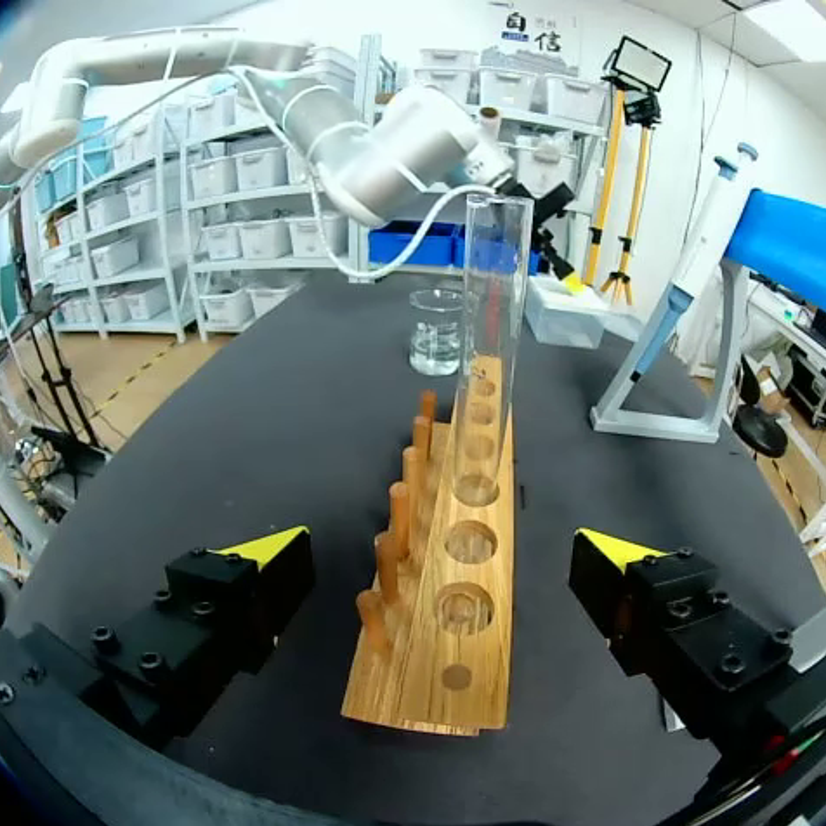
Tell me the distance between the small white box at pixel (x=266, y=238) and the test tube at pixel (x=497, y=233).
207.0 cm
